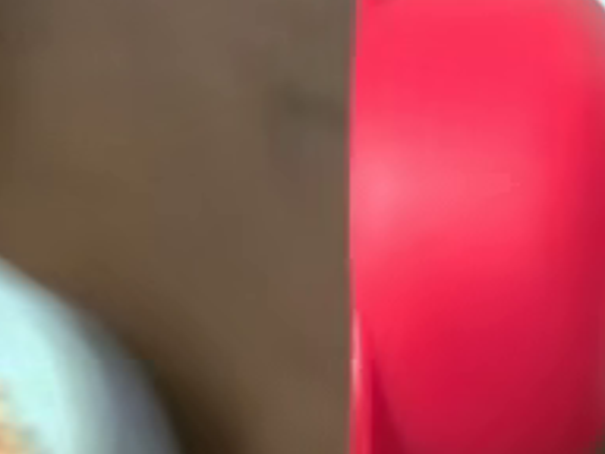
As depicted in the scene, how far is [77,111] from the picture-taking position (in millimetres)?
403

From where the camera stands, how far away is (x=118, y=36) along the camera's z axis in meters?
0.431

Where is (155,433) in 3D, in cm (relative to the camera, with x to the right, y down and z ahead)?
(-4.7, 6.8, 33.2)

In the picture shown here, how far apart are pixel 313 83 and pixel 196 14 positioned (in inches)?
2.31

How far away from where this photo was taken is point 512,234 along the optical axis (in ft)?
0.302

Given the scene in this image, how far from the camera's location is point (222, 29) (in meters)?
0.448

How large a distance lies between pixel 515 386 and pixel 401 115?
0.028m

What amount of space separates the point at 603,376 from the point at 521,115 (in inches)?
1.04

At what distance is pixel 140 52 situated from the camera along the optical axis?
1.408 feet

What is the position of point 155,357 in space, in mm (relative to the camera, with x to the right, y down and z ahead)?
(-49, 45, 348)

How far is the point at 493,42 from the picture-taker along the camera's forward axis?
100 mm

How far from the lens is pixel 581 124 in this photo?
96 mm

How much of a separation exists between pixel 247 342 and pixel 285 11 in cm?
17.1

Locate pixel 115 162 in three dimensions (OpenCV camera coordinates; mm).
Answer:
(-70, -24, 393)

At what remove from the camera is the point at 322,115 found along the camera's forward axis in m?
0.432

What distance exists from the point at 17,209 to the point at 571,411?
0.993 feet

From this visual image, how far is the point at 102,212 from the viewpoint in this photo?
378 mm
